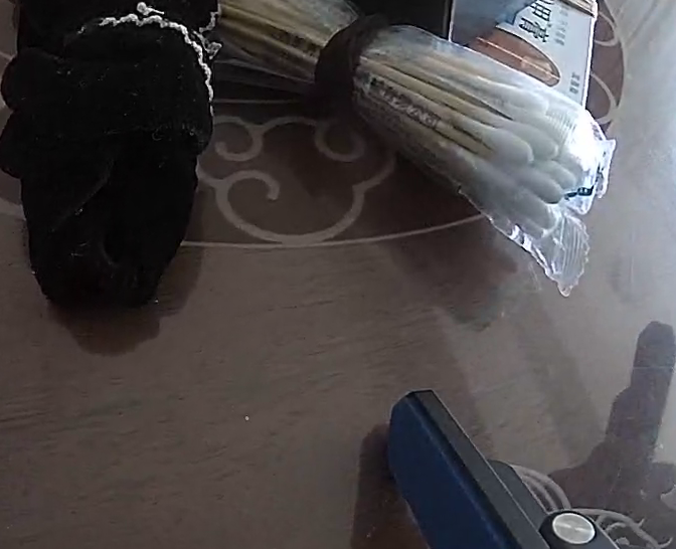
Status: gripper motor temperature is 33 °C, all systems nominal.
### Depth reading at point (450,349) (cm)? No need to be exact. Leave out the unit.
15

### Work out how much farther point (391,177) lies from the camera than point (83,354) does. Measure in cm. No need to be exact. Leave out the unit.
5

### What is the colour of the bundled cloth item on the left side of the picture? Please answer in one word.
Black

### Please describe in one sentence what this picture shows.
A glossy brown tabletop with a pale curling pattern holds a dark bundled cloth item, a clear plastic pack of cotton swabs and part of a printed box, while a blue and black gripper part extends in from the bottom edge.

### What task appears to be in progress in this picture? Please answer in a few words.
Possibly reaching for tabletop items

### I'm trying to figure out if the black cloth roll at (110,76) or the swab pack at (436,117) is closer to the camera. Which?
black cloth roll

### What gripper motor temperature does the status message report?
The reported gripper motor temperature is 33 °C.

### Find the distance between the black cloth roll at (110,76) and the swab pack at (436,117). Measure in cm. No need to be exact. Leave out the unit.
8

